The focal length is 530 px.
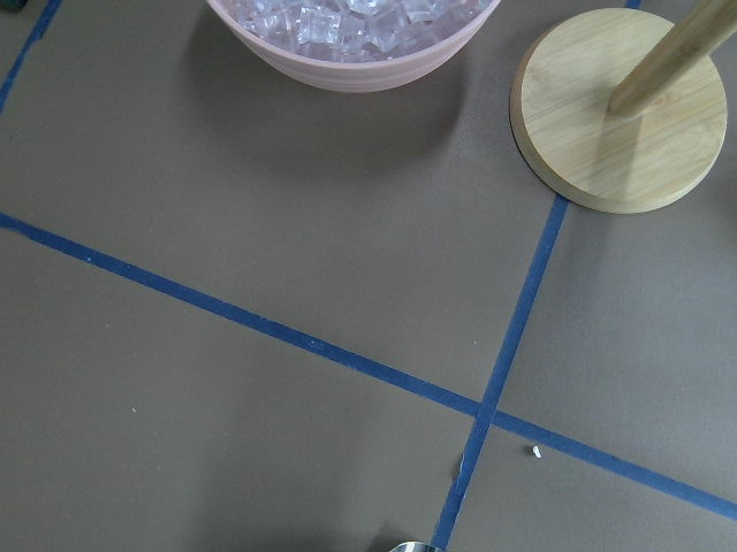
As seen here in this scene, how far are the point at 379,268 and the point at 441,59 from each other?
0.452ft

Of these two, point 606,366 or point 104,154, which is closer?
point 606,366

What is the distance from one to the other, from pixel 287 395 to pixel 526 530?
17.6 centimetres

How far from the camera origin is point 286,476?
0.343 m

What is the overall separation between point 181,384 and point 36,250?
0.456 feet

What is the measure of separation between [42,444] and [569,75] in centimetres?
43.5

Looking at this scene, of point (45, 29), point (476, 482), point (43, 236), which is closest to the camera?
point (476, 482)

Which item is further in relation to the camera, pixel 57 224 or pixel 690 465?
pixel 57 224

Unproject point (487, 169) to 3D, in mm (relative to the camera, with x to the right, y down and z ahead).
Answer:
(83, -74, 376)

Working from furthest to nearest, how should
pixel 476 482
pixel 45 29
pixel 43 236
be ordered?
pixel 45 29 > pixel 43 236 > pixel 476 482

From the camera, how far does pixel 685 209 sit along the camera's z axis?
0.371m

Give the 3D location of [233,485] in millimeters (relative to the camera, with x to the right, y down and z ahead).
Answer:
(-88, 136, 342)

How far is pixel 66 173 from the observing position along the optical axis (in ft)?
1.230

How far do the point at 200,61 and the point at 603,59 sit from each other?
289mm

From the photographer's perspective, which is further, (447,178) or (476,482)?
(447,178)

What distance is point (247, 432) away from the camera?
347 mm

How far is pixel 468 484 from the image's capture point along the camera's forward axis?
13.46 inches

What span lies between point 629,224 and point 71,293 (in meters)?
0.385

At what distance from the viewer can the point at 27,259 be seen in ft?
1.198

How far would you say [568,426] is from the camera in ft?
1.141

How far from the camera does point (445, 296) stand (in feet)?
1.185

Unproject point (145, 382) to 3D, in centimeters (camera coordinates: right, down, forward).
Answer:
(-14.8, 7.2, 35.2)

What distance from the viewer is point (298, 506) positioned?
0.340m
